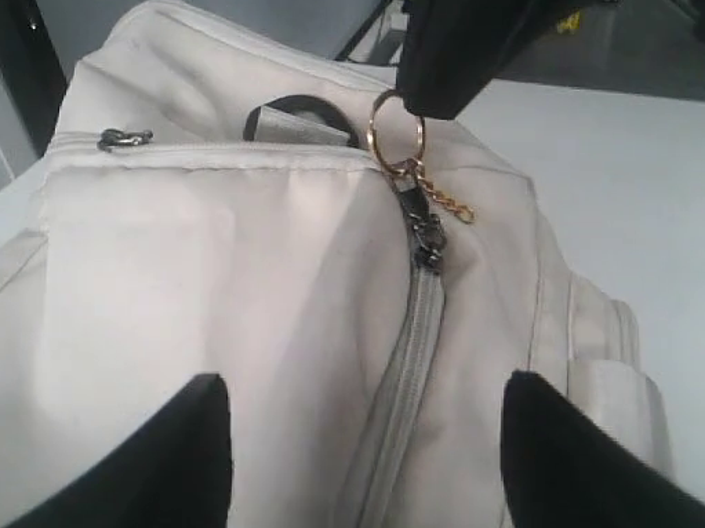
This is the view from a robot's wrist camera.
Which sits closer to the camera, the spot at (54, 441) or the spot at (633, 297), in this frame?
Answer: The spot at (54, 441) is closer to the camera.
Which sits closer to the camera, the spot at (83, 509) or the spot at (395, 389), in this frame?
Answer: The spot at (83, 509) is closer to the camera.
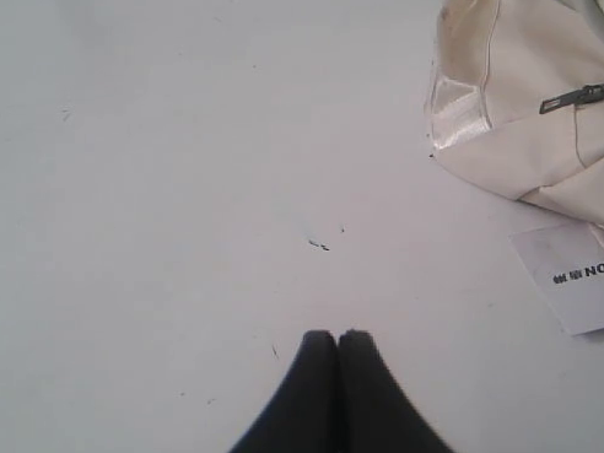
Which sits closer to the camera, the spot at (472, 133) or the spot at (108, 393), in this frame?
Answer: The spot at (108, 393) is closer to the camera.
Which sits closer to the camera, the spot at (183, 432) or the spot at (365, 431), in this frame?
Answer: The spot at (365, 431) is closer to the camera.
